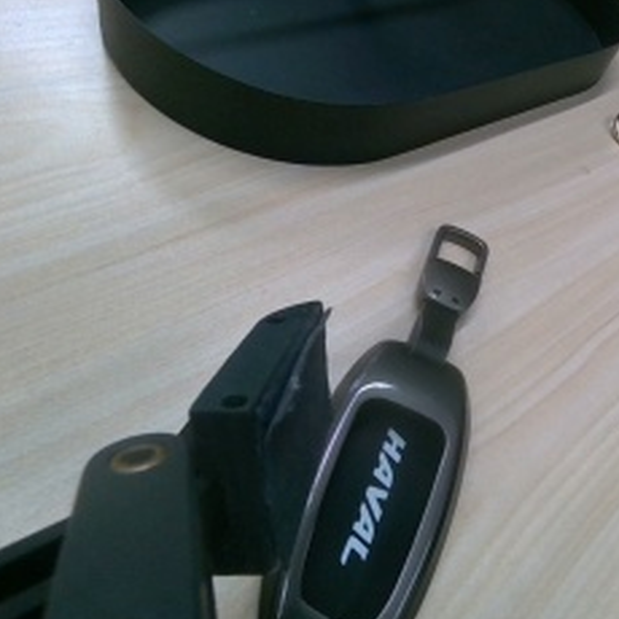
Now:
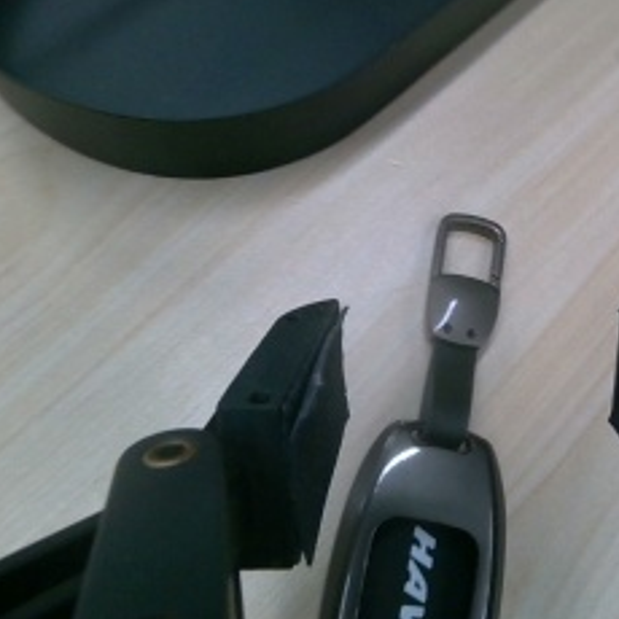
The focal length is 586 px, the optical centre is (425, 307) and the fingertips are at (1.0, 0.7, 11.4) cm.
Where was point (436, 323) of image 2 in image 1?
[429, 288]
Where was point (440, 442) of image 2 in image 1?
[421, 359]
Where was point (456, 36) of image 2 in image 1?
[466, 120]
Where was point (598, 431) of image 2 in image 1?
[548, 406]
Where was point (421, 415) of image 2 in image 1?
[409, 340]
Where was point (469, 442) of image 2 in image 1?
[446, 366]
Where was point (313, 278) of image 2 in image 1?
[330, 242]
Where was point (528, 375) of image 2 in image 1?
[495, 352]
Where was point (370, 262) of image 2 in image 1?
[378, 243]
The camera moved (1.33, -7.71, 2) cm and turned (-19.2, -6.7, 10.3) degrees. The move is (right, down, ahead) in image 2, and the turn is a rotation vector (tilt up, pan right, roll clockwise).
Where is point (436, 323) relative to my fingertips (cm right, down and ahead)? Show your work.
In image 1: (429, 288)
Lens distortion: small
With the camera's turn undone = (429, 288) rotated by (19.2, 6.7, -10.3) degrees = (478, 74)
Disparity in y = 74 − 323 = -249 px
Pixels from centre = 74 − 307 = -233 px
Depth = (focal length × move down − pixels from centre × move ahead) / disparity = (586 × (-7.71) − (-233) × 2) / (-249) = (-4518.06 − (-466)) / (-249) = -4052.06 / (-249) = 16.3 cm
Right of the camera = (x − centre x) × depth / focal length = (436 − 425) × 16.3 / 586 = 0.3 cm
Down from the camera = (y − centre y) × depth / focal length = (323 − 307) × 16.3 / 586 = 0.4 cm
Offset = (right, down, depth) − fingertips = (0.3, 0.4, 16.3) − (1.0, 0.7, 11.4) = (-0.7, -0.3, 4.9) cm
Is that point where the fingertips would close? no
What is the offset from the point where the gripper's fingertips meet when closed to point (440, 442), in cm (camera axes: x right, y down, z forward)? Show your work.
In image 1: (421, 359)
Lens distortion: small
With the camera's turn undone = (421, 359) rotated by (19.2, 6.7, -10.3) degrees = (482, 154)
Disparity in y = 154 − 442 = -288 px
Pixels from centre = 154 − 307 = -153 px
Depth = (focal length × move down − pixels from centre × move ahead) / disparity = (586 × (-7.71) − (-153) × 2) / (-288) = (-4518.06 − (-306)) / (-288) = -4212.06 / (-288) = 14.6 cm
Right of the camera = (x − centre x) × depth / focal length = (440 − 425) × 14.6 / 586 = 0.4 cm
Down from the camera = (y − centre y) × depth / focal length = (442 − 307) × 14.6 / 586 = 3.4 cm
Offset = (right, down, depth) − fingertips = (0.4, 3.4, 14.6) − (1.0, 0.7, 11.4) = (-0.6, 2.7, 3.2) cm
Is that point where the fingertips would close? no
